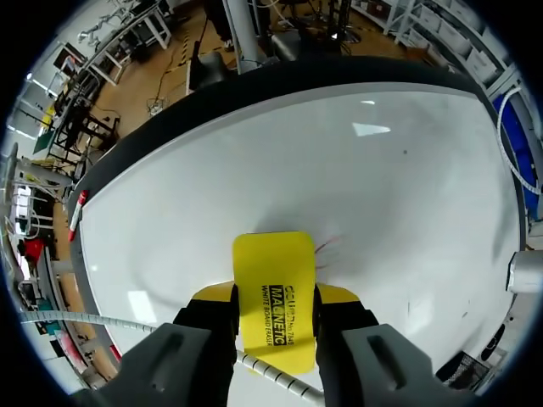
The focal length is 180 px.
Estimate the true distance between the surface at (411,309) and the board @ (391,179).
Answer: About 134 millimeters apart.
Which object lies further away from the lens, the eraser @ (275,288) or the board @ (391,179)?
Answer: It's the board.
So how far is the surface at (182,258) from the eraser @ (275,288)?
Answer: Around 105 millimeters.
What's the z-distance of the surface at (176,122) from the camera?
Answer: 169 millimeters.
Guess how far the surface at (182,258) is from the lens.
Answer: The camera is 148 millimeters from the surface at (182,258).
